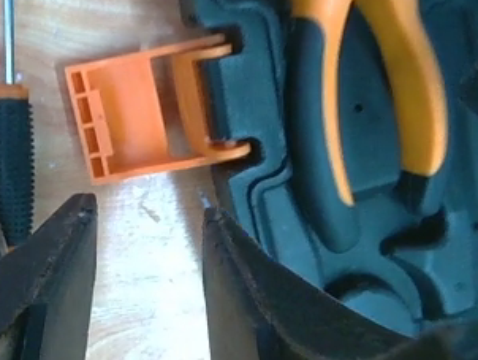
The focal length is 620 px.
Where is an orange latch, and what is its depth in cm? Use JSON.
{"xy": [121, 107], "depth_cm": 18.2}
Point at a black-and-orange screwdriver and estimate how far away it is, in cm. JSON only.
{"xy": [11, 141], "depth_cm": 17.4}
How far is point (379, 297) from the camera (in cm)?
19.5
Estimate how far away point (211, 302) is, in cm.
12.2
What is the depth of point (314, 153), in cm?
16.8
